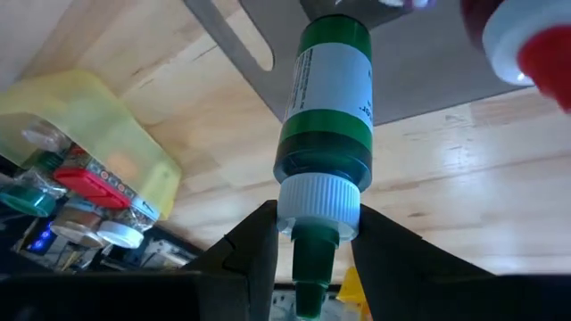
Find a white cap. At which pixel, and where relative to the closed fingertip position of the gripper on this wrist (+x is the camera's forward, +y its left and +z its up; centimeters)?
(503, 43), offset (-2.5, -5.3, 5.4)

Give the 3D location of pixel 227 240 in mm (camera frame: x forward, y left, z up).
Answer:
(74, 15, -20)

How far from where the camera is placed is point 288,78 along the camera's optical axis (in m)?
0.233

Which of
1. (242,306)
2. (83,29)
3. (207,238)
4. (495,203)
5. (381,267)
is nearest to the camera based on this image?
(242,306)

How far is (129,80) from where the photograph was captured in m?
0.272

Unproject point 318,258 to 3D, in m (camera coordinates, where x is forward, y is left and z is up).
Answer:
(0.083, -0.009, -0.027)

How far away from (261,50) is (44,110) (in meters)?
0.179

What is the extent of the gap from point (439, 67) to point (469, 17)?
0.108 meters

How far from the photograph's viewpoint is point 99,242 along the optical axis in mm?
320

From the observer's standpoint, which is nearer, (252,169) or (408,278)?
(408,278)

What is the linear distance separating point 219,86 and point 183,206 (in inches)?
11.46

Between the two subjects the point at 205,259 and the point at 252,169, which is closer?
the point at 205,259

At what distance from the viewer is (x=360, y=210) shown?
9.6cm

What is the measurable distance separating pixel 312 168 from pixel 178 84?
0.216 metres

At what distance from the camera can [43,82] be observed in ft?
0.845

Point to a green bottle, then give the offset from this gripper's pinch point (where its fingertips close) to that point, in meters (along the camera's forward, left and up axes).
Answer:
[326, 106], offset (-0.013, -0.003, 0.038)

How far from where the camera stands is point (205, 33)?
0.711 ft

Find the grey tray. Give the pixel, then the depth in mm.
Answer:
[428,72], 204 mm

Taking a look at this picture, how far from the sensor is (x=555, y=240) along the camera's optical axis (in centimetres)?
33.9

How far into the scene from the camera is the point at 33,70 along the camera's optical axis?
288 mm
